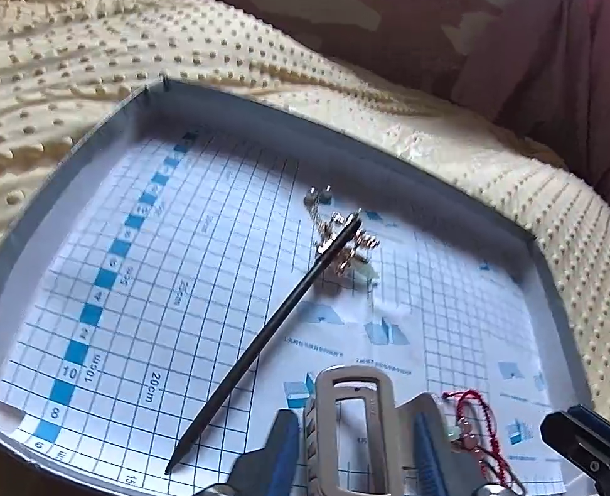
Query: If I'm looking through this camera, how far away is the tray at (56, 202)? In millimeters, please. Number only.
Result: 167
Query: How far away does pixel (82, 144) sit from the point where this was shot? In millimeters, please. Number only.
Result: 182
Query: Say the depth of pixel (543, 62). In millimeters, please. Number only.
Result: 791
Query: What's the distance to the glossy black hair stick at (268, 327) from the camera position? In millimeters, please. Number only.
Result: 175
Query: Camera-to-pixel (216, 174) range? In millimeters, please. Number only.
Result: 244
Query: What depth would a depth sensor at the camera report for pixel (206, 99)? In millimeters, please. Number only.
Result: 260
